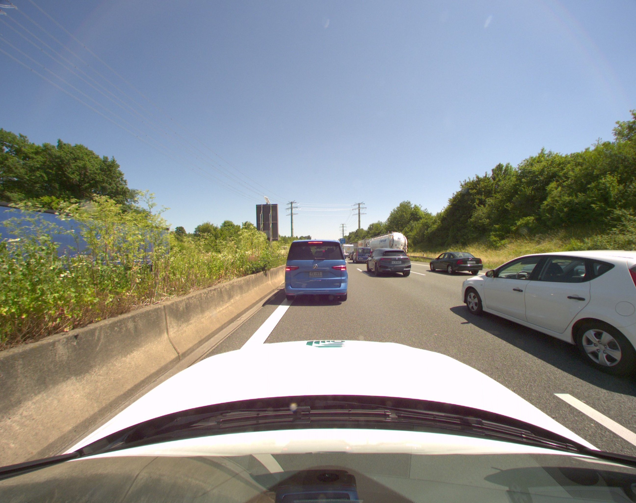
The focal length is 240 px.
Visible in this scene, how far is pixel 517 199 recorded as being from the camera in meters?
27.5

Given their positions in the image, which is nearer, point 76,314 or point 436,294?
point 76,314

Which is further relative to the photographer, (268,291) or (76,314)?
(268,291)

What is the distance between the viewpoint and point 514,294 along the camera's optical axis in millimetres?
4294

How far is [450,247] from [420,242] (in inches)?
777

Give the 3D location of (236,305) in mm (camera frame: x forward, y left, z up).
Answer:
(5901, 2137, -1352)

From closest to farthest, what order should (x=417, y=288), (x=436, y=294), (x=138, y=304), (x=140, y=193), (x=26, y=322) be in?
(x=26, y=322) < (x=138, y=304) < (x=140, y=193) < (x=436, y=294) < (x=417, y=288)

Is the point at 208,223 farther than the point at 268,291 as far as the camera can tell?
Yes

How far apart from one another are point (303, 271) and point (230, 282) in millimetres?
2021

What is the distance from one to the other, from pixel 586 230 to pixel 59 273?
29196 mm

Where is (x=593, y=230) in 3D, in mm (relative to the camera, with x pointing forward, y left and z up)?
(18694, -21275, 1487)

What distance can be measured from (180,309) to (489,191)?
42319mm

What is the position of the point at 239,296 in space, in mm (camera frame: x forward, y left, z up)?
(6204, 2174, -1190)

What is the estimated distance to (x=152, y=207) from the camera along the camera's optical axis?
398 cm

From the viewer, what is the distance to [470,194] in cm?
3616

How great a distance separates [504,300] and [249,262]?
22.7 feet

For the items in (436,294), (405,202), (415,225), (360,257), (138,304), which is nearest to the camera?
(138,304)

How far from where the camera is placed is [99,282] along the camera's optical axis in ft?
9.53

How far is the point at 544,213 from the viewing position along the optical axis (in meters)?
23.5

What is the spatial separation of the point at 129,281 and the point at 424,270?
1824cm

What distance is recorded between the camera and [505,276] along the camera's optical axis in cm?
466

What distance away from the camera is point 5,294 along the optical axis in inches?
80.4

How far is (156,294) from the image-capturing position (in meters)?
3.91
